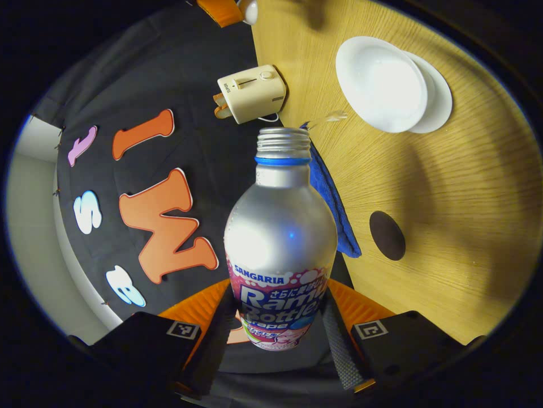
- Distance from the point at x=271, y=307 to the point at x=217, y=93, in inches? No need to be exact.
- That's roughly 27in.
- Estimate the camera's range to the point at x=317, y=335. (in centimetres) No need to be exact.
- Approximately 48cm.
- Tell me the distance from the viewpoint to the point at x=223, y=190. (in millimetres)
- About 537mm.
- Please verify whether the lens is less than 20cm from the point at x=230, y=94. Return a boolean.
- false
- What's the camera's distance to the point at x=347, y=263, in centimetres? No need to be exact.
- About 50cm.
